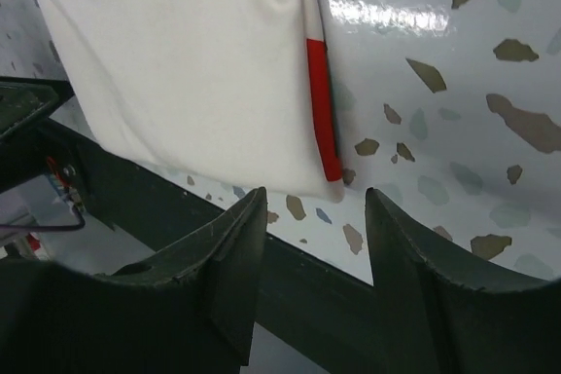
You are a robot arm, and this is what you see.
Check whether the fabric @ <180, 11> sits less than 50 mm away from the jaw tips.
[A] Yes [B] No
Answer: B
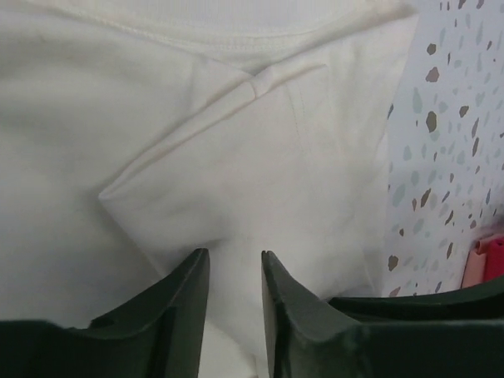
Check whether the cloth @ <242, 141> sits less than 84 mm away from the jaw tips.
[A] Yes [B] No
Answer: A
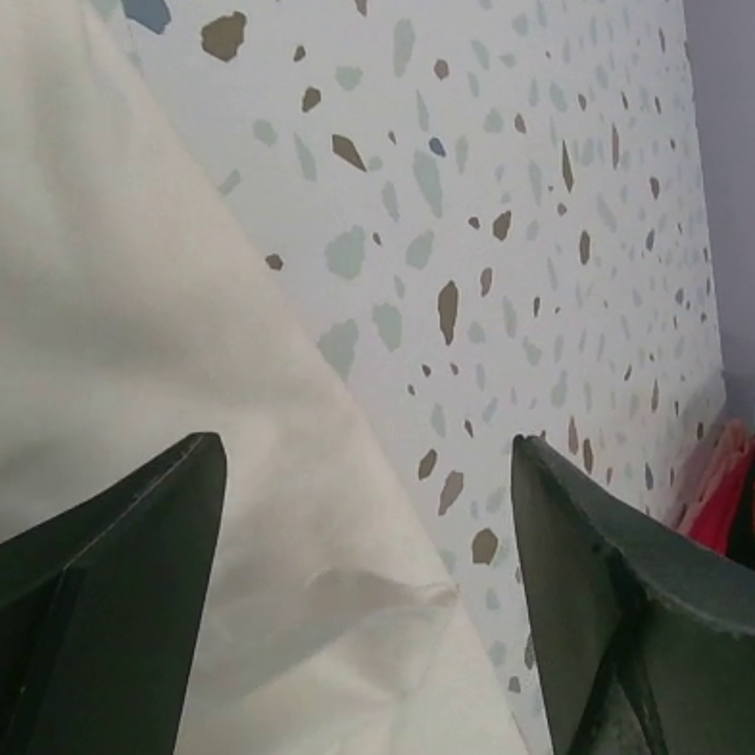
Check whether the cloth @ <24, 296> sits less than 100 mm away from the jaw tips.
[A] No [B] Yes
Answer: B
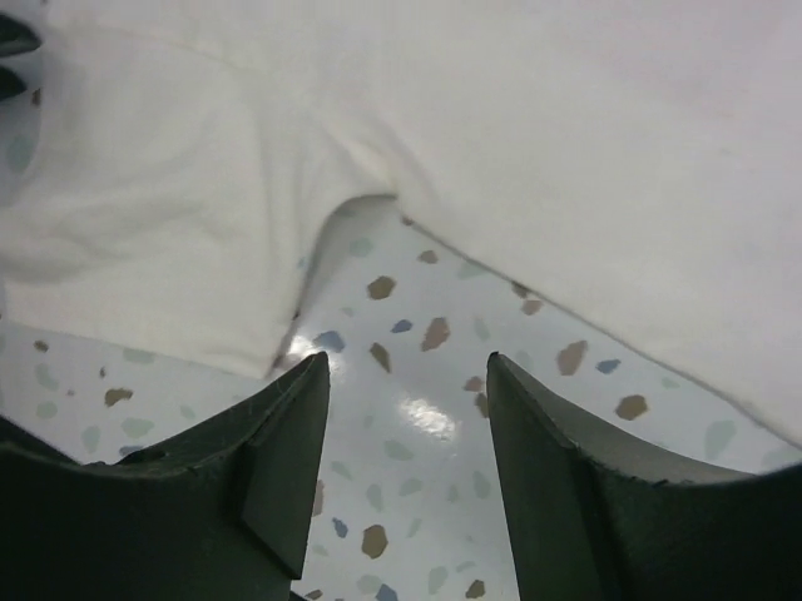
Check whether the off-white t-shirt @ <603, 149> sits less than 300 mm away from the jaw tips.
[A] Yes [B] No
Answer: A
